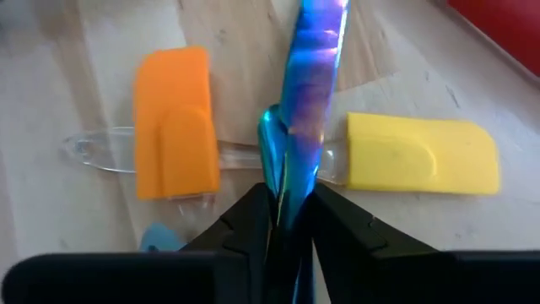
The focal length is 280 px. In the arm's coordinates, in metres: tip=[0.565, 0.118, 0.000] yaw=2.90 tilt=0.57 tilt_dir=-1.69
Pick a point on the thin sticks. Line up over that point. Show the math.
Thin sticks: at (291, 181)
Spot straight below the gripper: (296, 199)
Error right in the picture ≈ -0.001 m
Error up in the picture ≈ 0.006 m
Picture right, in the arm's axes = (cos(yaw), sin(yaw)) = (cos(2.90), sin(2.90)) = (-0.971, 0.239)
Picture up, in the arm's axes = (-sin(yaw), cos(yaw)) = (-0.239, -0.971)
Move = error right × picture right + error up × picture up = -0.001 × (-0.971, 0.239) + 0.006 × (-0.239, -0.971) = (0.000, -0.006) m
Target = tip + move = (0.565, 0.118) + (0.000, -0.006) = (0.565, 0.112) m
Length of the move = √(0.000² + (-0.006)²) = 0.006 m
Lined up before moving (within 0.02 m)? 0.006 < 0.02, so yes
